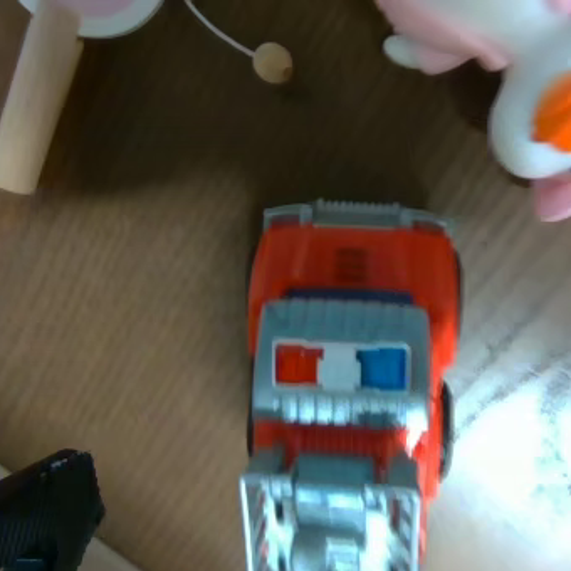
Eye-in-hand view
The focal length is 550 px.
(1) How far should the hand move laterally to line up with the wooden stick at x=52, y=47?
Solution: 8.9 cm to the left
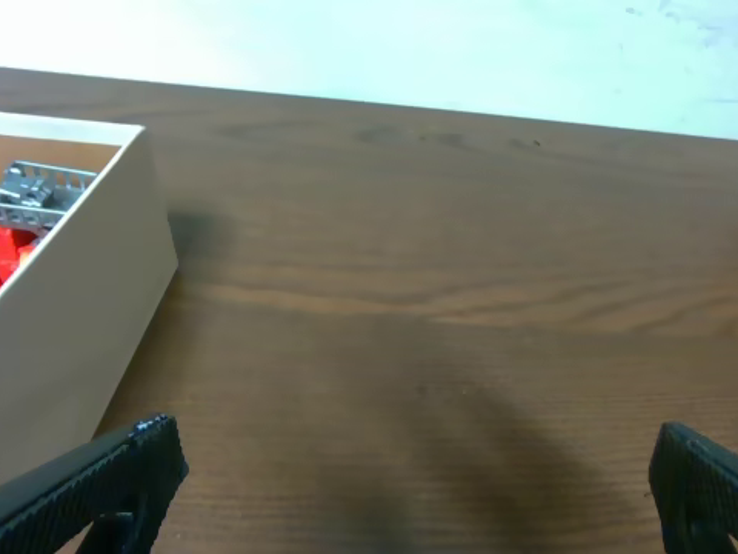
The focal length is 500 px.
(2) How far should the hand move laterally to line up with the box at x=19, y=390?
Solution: 14.8 cm to the left
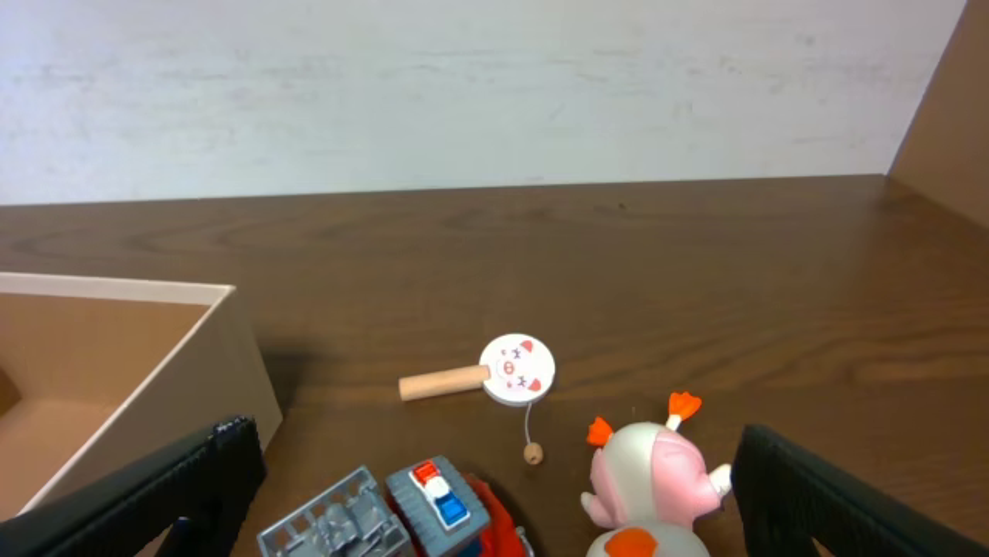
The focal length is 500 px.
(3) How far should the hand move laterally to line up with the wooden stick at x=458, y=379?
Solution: 2.2 cm to the left
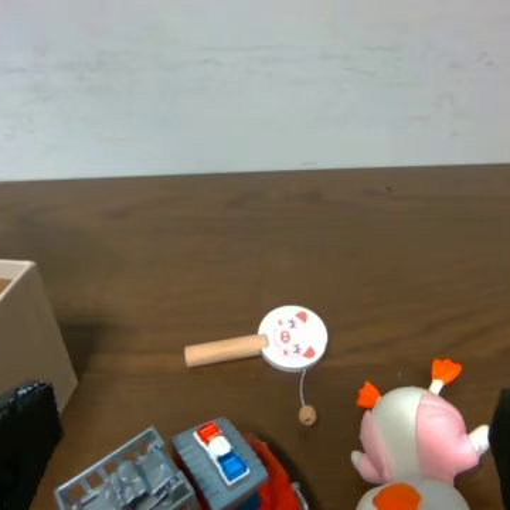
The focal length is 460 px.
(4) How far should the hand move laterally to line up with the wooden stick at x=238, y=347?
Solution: 2.2 cm to the left
